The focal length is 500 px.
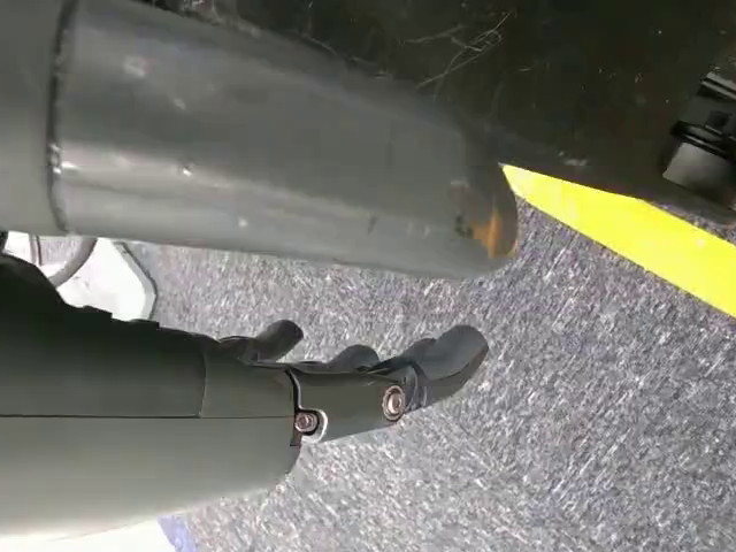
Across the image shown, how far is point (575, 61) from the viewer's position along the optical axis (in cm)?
10.6

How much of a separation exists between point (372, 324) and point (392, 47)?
0.375 metres

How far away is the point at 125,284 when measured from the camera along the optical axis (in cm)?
62.0

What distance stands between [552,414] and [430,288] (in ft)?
0.461

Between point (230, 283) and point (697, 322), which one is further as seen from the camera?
point (230, 283)

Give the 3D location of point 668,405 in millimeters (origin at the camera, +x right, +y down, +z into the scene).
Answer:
(213, 92, 358)

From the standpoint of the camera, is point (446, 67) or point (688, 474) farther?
point (688, 474)

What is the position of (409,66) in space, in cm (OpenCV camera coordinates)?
(0.8, -4.0, 9.6)

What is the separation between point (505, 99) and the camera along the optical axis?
4.14 inches

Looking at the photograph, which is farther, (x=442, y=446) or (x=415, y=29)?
(x=442, y=446)

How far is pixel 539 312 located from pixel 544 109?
311 millimetres

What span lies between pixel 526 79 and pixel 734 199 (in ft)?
0.311

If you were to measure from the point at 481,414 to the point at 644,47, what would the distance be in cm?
36.7

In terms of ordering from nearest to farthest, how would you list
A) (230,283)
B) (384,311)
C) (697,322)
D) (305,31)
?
(305,31) < (697,322) < (384,311) < (230,283)

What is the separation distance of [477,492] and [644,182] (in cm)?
38.4

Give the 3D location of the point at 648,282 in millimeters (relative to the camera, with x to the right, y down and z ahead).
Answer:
(198, 5, 358)

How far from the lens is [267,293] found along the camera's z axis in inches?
21.21

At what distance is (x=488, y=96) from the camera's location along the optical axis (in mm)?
104

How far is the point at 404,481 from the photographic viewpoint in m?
0.485

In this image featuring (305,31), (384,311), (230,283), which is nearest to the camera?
(305,31)

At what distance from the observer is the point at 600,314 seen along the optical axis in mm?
375

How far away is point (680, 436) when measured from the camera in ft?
1.167

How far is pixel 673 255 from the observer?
0.349 m
